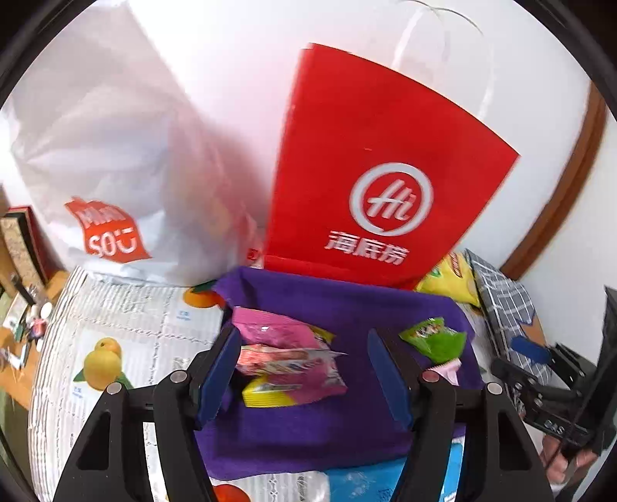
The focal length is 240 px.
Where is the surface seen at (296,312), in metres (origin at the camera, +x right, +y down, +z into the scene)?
(-0.009, 0.053, 0.279)

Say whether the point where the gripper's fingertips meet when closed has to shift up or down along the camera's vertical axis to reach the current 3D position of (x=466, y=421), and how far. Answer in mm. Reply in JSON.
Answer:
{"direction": "down", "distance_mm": 21}

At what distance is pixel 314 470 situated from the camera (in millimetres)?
148

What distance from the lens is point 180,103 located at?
136 mm

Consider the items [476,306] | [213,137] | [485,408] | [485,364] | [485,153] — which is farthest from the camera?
[476,306]

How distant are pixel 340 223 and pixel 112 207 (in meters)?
0.214

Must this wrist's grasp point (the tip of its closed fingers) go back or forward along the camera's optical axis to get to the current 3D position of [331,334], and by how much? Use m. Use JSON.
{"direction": "forward", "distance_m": 0.112}

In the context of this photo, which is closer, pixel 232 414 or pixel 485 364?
pixel 232 414

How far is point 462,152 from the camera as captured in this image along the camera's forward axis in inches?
6.36

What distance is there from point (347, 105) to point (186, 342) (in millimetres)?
267

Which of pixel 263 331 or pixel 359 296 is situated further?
pixel 359 296

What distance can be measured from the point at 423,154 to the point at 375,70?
85mm

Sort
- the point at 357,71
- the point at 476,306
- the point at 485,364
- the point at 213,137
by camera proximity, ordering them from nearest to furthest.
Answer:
the point at 357,71 < the point at 213,137 < the point at 485,364 < the point at 476,306

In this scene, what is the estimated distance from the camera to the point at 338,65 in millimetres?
119

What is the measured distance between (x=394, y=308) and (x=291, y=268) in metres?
0.155

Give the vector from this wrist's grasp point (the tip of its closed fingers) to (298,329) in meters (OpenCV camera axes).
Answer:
(-0.005, 0.018, 0.069)

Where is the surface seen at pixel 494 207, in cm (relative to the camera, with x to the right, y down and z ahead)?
(40.4, -12.9, 37.2)

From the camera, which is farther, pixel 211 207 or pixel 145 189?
pixel 211 207

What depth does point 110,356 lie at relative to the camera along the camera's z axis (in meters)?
0.180

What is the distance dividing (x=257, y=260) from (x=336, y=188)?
16.0 centimetres

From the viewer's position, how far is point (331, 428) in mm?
198

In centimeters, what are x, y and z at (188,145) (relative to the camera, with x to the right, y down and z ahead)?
(-9.7, -10.3, 16.2)

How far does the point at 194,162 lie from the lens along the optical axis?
17.5 cm

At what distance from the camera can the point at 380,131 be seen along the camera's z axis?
16.0 cm

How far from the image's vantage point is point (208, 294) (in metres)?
0.268

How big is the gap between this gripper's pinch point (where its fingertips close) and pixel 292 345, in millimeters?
64

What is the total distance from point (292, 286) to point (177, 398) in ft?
0.723
